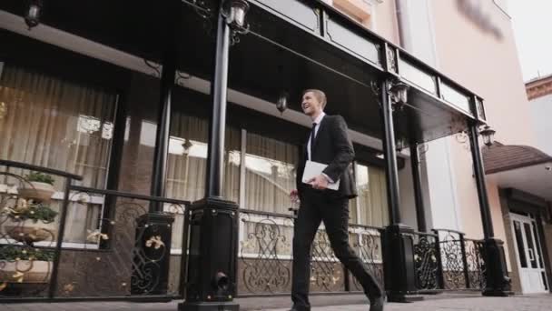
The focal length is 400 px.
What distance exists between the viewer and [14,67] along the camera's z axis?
19.0 ft

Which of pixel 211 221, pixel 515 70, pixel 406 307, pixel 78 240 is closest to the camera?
pixel 211 221

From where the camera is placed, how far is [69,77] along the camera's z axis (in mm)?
6188

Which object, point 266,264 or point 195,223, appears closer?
point 195,223

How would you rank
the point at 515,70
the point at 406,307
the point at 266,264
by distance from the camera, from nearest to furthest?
the point at 406,307 → the point at 266,264 → the point at 515,70

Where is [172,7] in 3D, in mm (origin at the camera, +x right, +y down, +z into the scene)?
(-1280, -1833, 4934)

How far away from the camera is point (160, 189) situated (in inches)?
221

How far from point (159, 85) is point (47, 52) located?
174cm

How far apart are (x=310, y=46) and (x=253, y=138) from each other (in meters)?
3.06

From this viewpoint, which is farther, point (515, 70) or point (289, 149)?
point (515, 70)

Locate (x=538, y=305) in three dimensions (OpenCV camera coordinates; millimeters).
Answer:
(3582, 2035, 5410)

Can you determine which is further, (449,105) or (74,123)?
(449,105)

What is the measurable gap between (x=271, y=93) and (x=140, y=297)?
4474 millimetres

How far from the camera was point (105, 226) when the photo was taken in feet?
19.7

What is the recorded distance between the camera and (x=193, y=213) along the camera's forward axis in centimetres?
409

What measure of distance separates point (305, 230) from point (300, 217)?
13 cm

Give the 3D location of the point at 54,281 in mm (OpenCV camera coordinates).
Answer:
(-1949, 1108, 3500)

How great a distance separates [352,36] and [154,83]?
345 centimetres

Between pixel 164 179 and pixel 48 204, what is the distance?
5.06 ft

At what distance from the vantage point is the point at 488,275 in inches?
297

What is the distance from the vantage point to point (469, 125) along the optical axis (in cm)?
833

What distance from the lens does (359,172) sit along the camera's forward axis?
10.4 m

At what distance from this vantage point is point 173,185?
6961 mm
